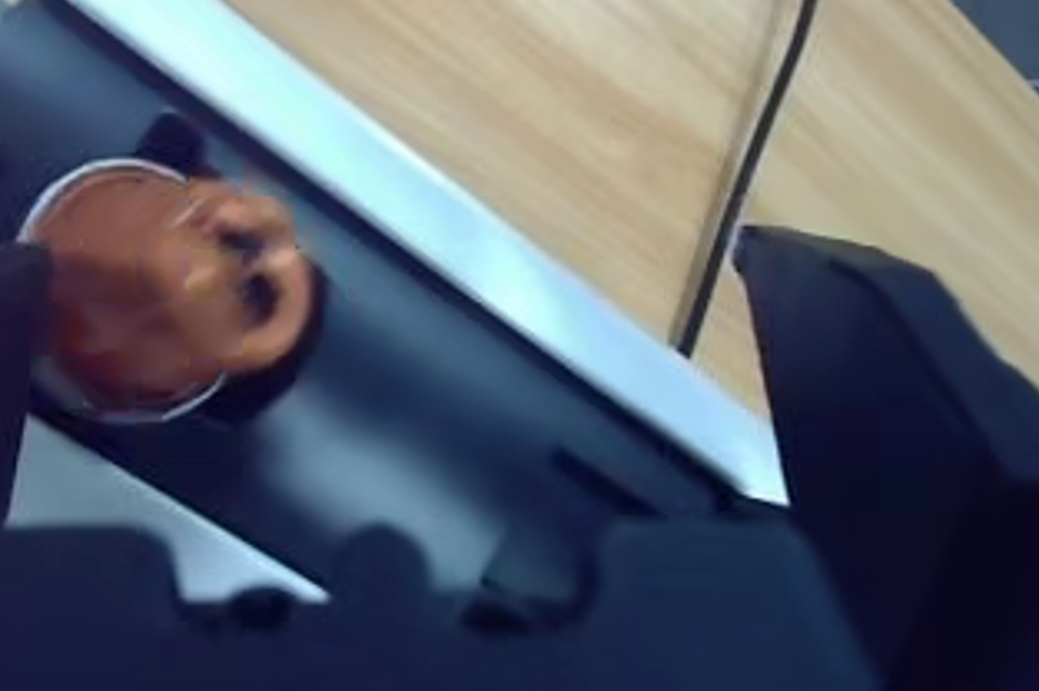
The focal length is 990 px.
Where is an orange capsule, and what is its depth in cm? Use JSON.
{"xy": [174, 280], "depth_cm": 12.7}
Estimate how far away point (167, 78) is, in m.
0.141
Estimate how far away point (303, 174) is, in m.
0.146
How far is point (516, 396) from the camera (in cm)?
15.4
